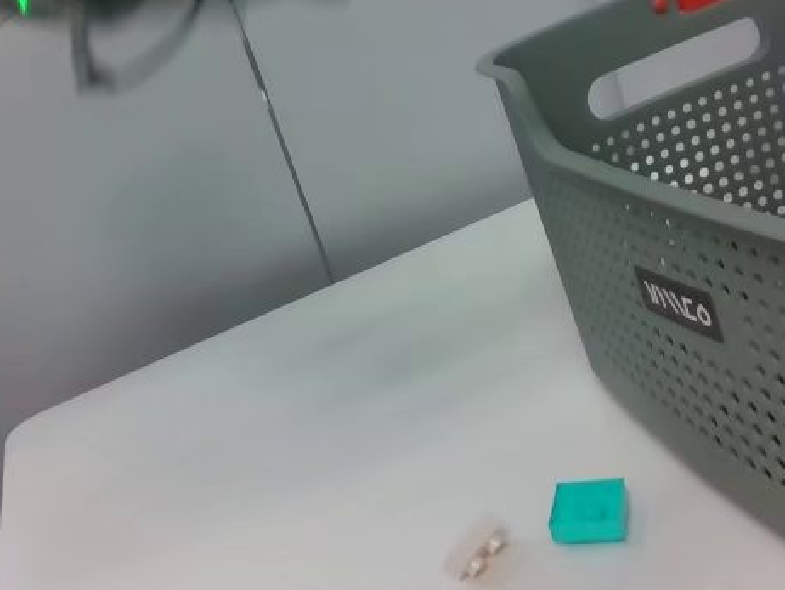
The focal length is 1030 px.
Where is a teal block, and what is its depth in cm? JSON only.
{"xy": [587, 509], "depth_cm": 48.7}
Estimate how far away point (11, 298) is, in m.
0.929
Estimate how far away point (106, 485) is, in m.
0.696
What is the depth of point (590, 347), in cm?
57.2
